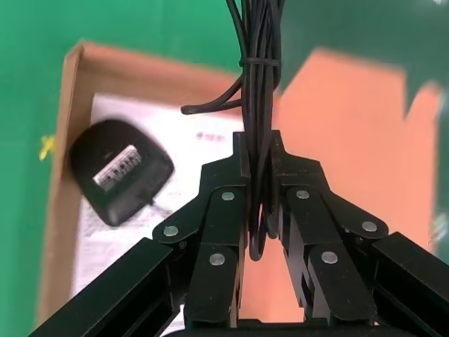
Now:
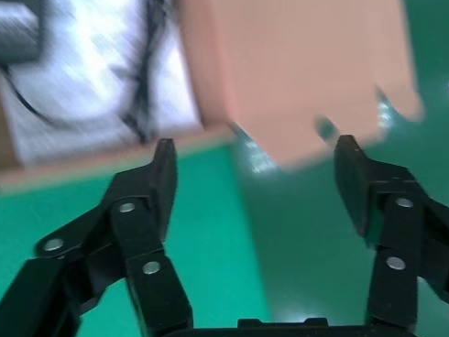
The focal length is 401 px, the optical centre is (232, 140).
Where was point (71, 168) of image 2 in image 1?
hidden
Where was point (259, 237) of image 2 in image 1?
out of view
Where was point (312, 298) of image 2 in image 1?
out of view
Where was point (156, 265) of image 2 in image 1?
on the gripper
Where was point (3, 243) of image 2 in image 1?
out of view
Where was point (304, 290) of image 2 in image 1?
out of view
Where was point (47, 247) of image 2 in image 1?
on the gripper
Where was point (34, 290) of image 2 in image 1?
on the gripper
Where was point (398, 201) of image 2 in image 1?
on the gripper
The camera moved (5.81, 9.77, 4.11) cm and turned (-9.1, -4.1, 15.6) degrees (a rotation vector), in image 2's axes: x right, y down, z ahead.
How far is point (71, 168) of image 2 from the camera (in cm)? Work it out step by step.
In image 1: hidden, so can't triangulate
Depth ≈ 30.0 cm
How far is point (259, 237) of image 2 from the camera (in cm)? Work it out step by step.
In image 1: out of view, so can't triangulate
Depth ≈ 39.2 cm
